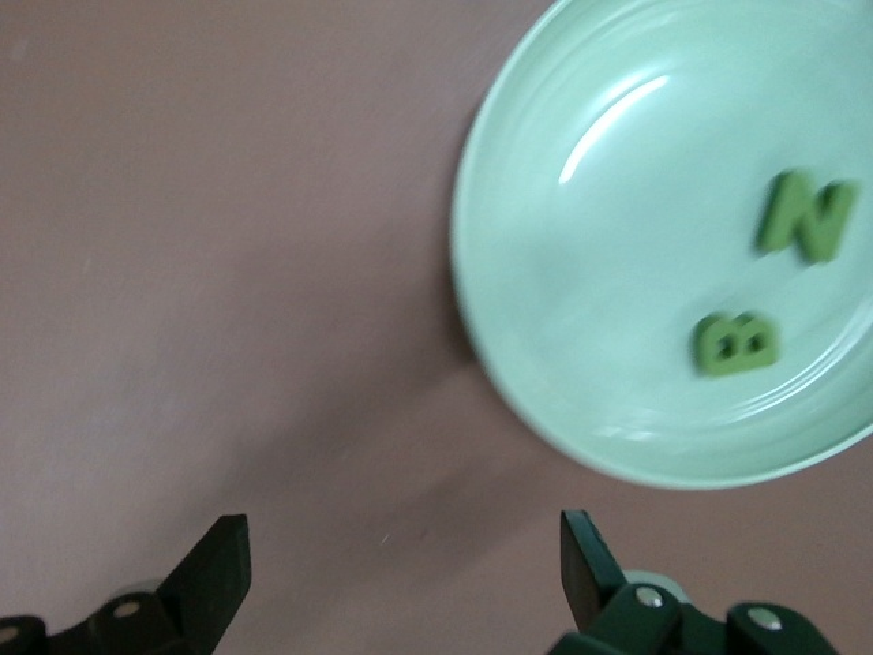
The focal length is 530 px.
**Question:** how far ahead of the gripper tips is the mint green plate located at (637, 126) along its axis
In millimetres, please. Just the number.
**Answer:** 49

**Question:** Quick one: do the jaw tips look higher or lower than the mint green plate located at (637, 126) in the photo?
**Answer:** lower

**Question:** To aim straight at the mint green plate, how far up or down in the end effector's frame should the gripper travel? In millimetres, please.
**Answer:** up: 132

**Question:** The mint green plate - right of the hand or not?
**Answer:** yes

